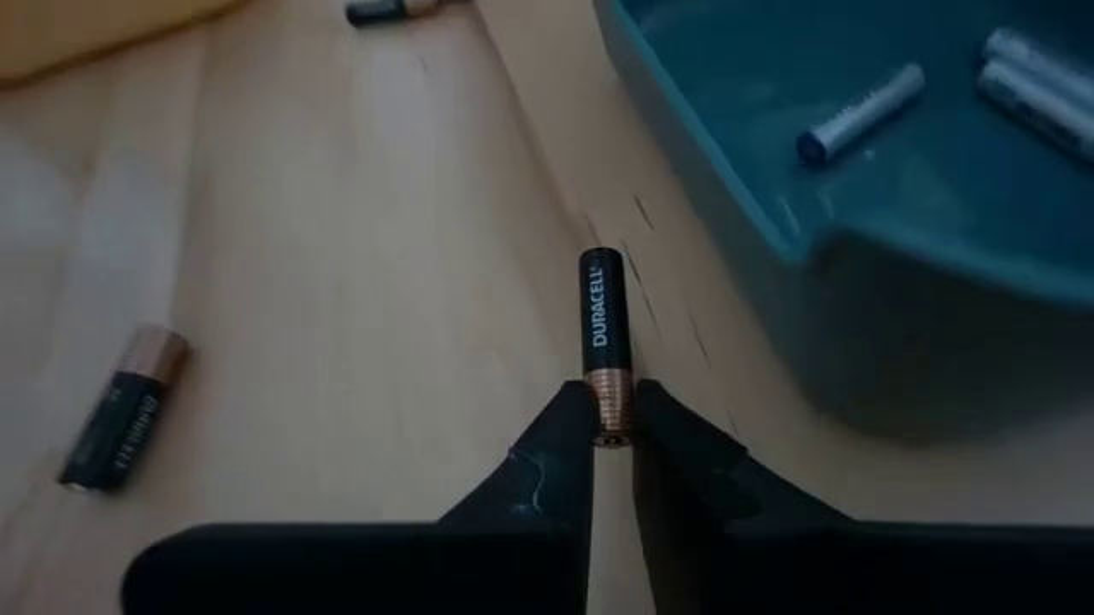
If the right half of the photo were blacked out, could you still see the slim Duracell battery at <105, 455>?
yes
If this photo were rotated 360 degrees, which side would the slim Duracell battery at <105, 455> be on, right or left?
left
